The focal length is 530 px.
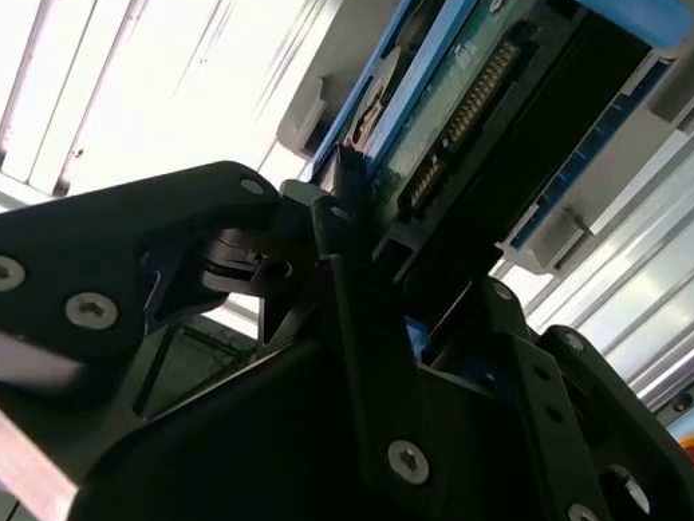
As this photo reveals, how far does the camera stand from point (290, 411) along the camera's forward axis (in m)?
0.073

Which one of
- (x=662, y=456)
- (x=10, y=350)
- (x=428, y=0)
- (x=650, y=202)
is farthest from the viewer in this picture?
(x=650, y=202)

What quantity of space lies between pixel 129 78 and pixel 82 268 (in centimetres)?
26.7

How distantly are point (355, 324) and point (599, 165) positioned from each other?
0.958ft

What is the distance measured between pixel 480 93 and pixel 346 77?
0.659ft

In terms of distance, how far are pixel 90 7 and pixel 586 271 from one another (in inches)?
13.93

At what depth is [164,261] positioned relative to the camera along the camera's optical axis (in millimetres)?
94

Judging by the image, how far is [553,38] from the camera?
0.321ft

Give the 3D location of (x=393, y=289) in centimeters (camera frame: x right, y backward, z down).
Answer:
(0.8, -9.7, 0.5)

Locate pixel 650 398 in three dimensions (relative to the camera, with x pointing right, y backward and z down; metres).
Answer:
(0.255, -0.445, 0.116)

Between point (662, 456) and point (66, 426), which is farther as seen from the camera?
point (662, 456)

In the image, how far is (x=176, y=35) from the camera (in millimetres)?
289

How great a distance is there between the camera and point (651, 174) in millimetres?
334

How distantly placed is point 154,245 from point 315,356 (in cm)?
3.2

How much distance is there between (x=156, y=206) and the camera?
9.1 centimetres

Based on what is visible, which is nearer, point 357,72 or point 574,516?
point 574,516

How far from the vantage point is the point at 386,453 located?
0.215 feet

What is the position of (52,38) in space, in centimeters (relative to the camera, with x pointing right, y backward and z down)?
(-16.4, -29.0, -12.4)

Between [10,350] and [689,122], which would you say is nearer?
[10,350]

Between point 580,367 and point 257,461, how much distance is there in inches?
3.02

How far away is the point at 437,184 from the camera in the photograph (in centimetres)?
11.4

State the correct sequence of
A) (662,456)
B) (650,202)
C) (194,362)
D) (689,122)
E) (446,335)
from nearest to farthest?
(662,456)
(446,335)
(689,122)
(650,202)
(194,362)

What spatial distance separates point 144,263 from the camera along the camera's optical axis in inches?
3.48
